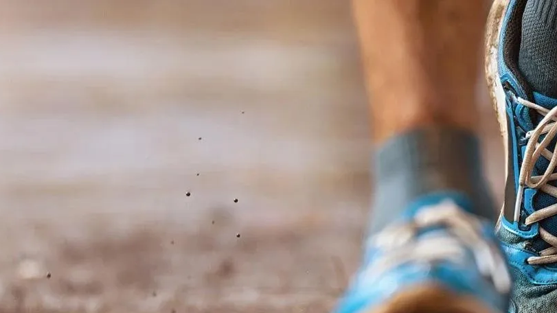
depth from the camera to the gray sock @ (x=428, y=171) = 36 inches
